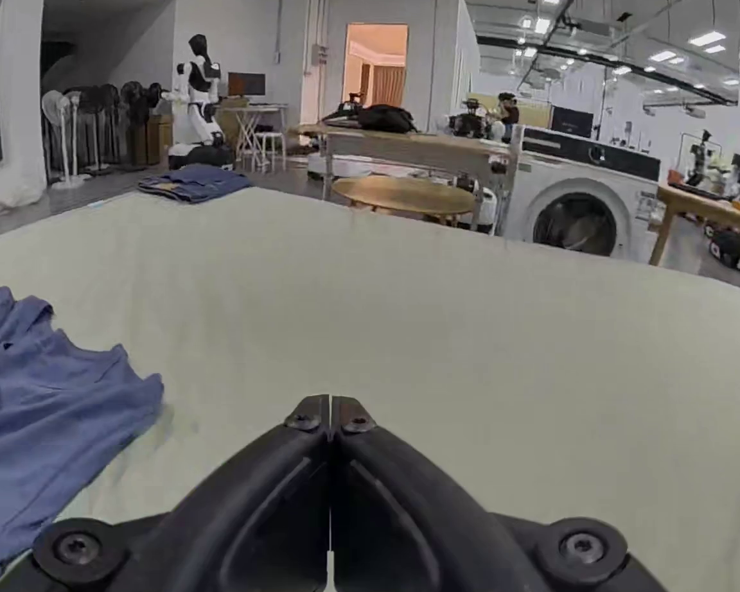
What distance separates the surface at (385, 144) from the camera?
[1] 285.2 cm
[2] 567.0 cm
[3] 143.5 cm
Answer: [3] 143.5 cm
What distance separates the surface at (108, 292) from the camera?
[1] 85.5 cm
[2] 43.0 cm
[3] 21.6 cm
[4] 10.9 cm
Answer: [2] 43.0 cm
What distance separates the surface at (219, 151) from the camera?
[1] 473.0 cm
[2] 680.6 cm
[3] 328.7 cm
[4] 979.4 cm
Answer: [3] 328.7 cm
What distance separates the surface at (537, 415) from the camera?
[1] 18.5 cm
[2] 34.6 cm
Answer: [2] 34.6 cm
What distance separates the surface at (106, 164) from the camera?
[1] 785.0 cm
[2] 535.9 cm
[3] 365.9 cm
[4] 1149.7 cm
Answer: [3] 365.9 cm
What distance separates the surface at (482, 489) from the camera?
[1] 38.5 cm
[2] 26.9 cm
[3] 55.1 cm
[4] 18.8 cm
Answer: [2] 26.9 cm
